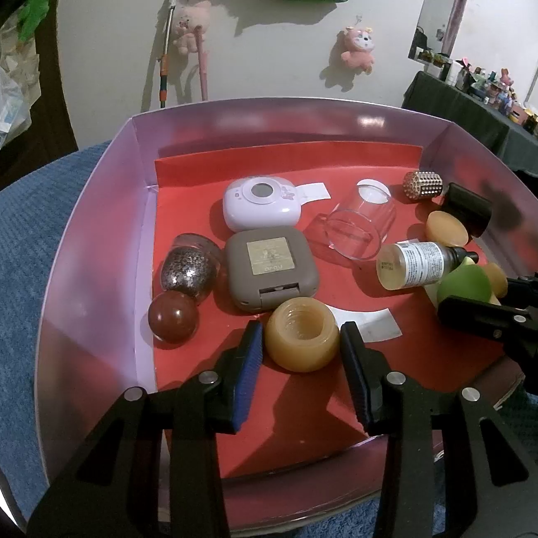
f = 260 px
1. From where this photo was taken, how far away is the red-floored box? (Unit: centimetres)
9.1 centimeters
2. From where this photo was taken, how far away is the studded cylinder? (Unit: centimetres)
19.4 centimeters
3. From where this photo was taken, how far away is the red ball located at (173, 317)? (Unit: centimetres)
10.3 centimeters
4. From where this photo was taken, how far away is the grey square case located at (270, 267)? (Unit: centimetres)
13.0 centimeters
5. From where this photo was taken, how far away is the lilac case located at (261, 202)? (Unit: centimetres)
14.9 centimeters
6. From where this photo was taken, how far away is the glitter ball located at (189, 273)? (Unit: centimetres)
11.5 centimeters
7. Tell me the width of the lilac case located at (261, 202) in the real world. (Unit: centimetres)
4.8 centimeters
